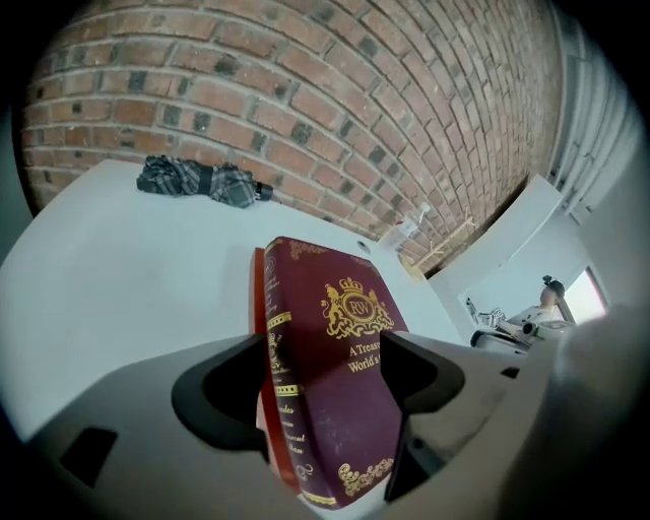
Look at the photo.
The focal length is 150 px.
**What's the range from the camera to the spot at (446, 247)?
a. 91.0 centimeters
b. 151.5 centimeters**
a

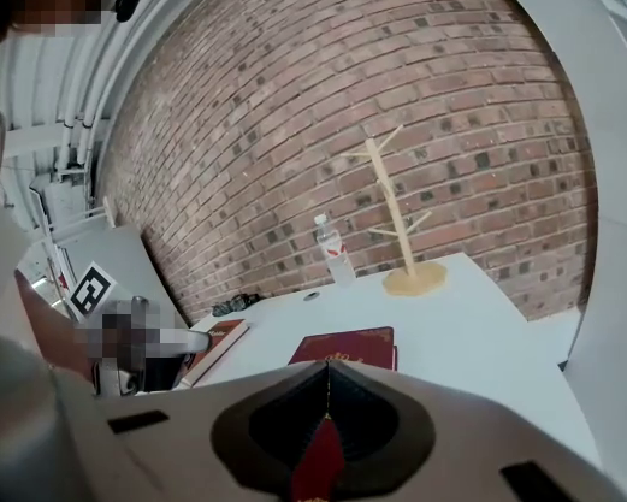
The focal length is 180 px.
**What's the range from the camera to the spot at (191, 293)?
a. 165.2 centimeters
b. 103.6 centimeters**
b

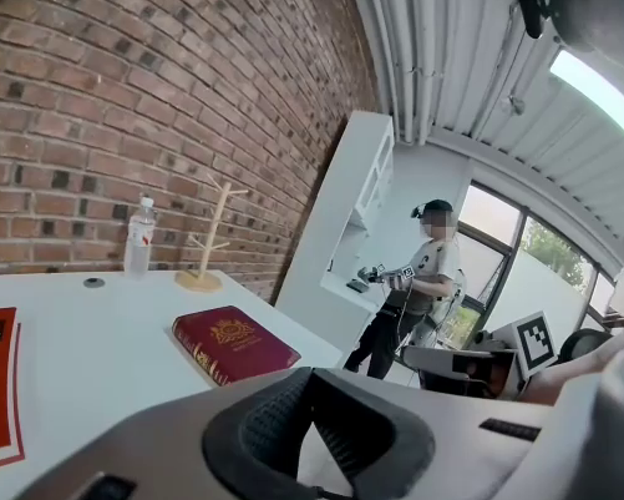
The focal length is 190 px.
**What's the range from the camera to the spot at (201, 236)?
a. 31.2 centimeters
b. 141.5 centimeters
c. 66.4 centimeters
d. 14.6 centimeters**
c

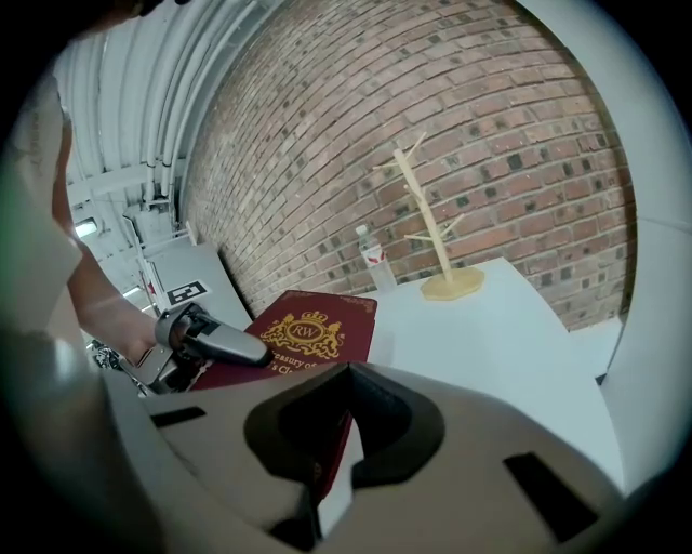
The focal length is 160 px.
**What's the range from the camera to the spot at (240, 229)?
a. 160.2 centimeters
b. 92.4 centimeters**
b

